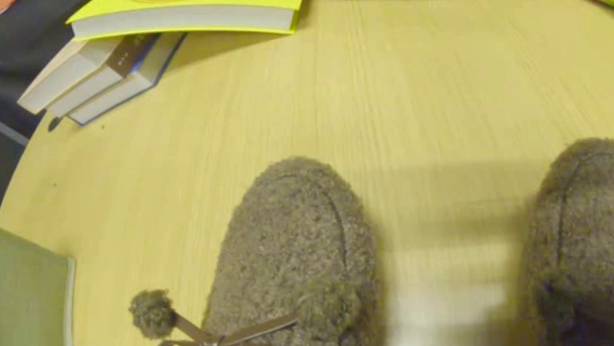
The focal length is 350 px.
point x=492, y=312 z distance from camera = 15.0 cm
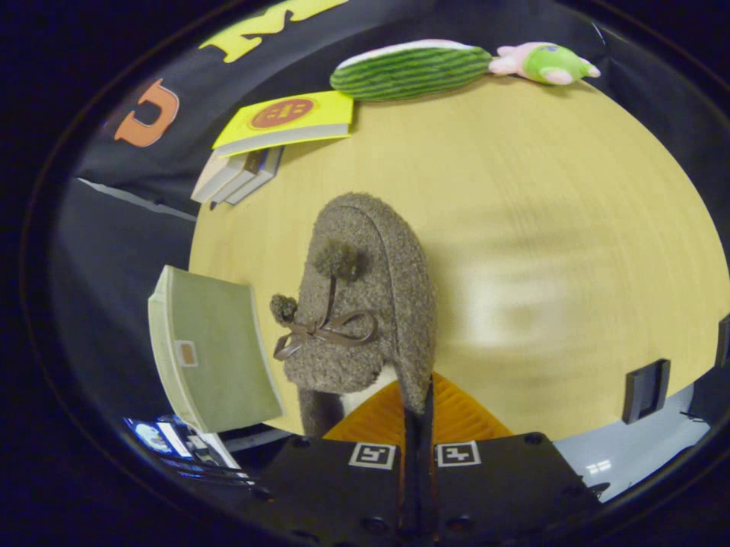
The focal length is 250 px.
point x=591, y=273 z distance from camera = 17.8 cm
